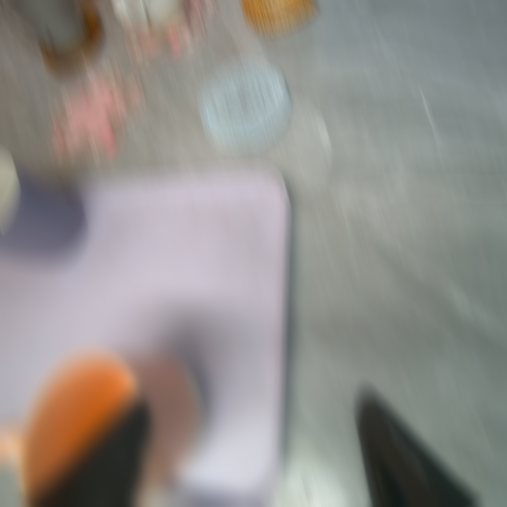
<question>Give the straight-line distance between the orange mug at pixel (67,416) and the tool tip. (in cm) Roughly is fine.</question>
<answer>The gap between the jaw tips and the orange mug at pixel (67,416) is about 18 centimetres.</answer>
